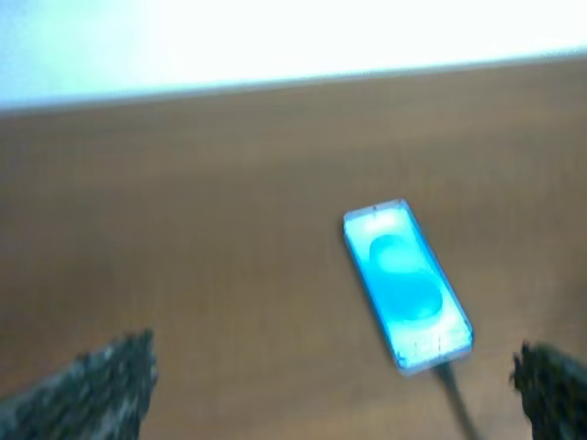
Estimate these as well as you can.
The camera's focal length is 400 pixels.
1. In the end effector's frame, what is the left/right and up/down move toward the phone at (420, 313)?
right: 7.0 cm; down: 16.3 cm
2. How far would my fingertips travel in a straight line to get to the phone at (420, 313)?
28.1 cm
